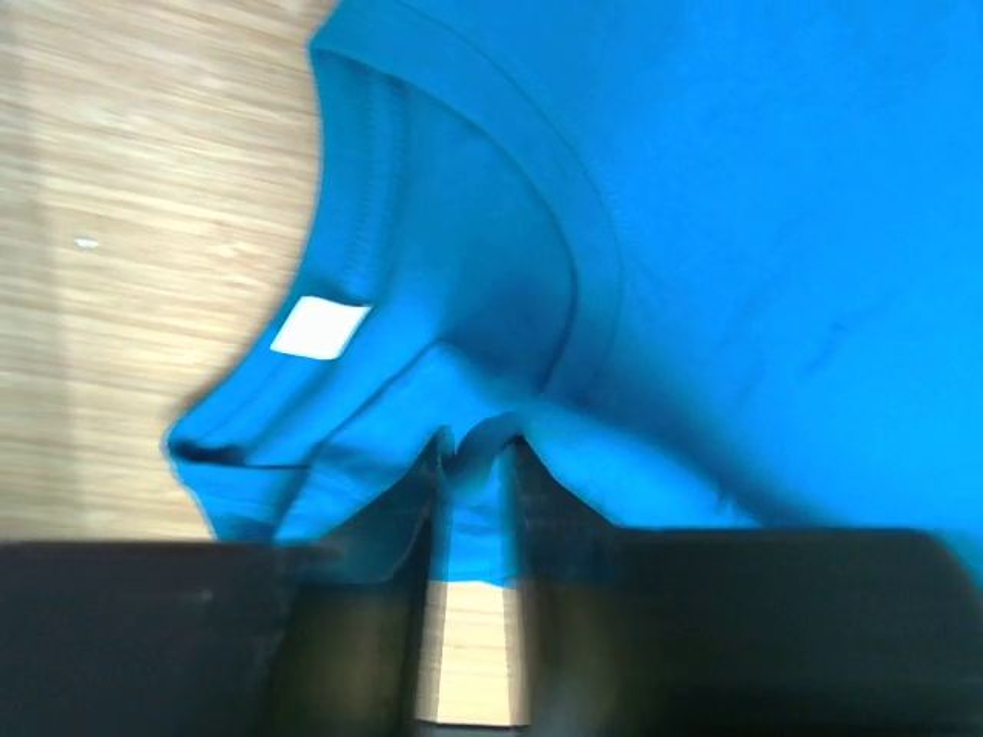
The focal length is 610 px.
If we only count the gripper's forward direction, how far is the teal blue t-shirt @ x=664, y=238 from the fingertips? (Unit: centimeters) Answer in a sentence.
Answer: The forward offset of the teal blue t-shirt @ x=664, y=238 from the gripper's fingertips along the gripper's pointing direction is 7.4 centimeters.
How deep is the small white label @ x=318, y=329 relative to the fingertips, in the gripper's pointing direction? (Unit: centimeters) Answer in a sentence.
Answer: Depth-wise, along the approach, the small white label @ x=318, y=329 lies in front of the fingers by 5.8 centimeters.
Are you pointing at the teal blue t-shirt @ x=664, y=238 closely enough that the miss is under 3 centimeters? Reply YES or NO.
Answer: NO
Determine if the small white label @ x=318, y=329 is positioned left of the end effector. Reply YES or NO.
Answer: YES
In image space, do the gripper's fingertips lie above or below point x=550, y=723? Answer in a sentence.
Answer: In the camera image, the gripper's fingertips are above point x=550, y=723.
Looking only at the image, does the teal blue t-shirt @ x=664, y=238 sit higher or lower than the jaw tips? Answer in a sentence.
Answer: In the image, the teal blue t-shirt @ x=664, y=238 appears higher than the jaw tips.
